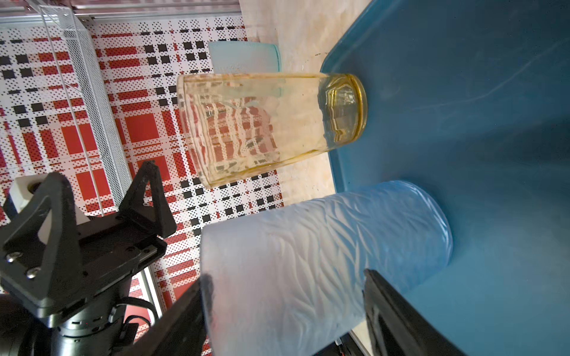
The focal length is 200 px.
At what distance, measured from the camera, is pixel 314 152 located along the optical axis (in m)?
0.173

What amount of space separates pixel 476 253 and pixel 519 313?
29 mm

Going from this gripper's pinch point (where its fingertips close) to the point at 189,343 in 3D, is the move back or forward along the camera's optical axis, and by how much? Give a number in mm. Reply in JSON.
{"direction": "back", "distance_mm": 19}

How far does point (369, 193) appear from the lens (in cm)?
12.9

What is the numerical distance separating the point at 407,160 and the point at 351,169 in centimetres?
7.1

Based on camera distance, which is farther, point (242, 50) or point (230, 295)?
point (242, 50)

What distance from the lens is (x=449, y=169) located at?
0.118 metres

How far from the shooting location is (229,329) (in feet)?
0.249

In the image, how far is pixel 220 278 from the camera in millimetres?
83

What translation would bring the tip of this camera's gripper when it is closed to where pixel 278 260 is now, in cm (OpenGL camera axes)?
(-0.4, 1.5, 0.5)

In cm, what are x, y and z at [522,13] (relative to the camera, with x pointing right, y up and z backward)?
(9.3, 5.9, -7.8)

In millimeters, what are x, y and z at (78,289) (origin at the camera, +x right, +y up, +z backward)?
(-165, -85, -158)

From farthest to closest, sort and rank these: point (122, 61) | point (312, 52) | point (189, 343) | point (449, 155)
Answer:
point (122, 61) > point (312, 52) > point (449, 155) > point (189, 343)

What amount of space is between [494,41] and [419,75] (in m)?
0.036

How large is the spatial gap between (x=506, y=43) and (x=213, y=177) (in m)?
0.168

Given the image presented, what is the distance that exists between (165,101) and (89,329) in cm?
53.3

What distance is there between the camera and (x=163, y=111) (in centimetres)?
57.8

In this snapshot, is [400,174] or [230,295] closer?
[230,295]

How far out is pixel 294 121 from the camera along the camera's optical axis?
15.2 centimetres

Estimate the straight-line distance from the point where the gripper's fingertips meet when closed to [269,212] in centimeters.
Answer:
3.6

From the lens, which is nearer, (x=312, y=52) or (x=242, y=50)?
(x=312, y=52)

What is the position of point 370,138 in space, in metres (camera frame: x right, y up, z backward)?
(0.074, 0.030, -0.175)

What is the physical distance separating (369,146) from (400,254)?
0.097 m

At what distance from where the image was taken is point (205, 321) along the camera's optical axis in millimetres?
77

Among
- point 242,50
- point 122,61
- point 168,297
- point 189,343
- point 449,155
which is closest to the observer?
point 189,343

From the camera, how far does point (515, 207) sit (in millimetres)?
93

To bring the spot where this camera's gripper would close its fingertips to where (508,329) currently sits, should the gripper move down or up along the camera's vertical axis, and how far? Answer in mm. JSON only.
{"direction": "down", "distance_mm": 27}
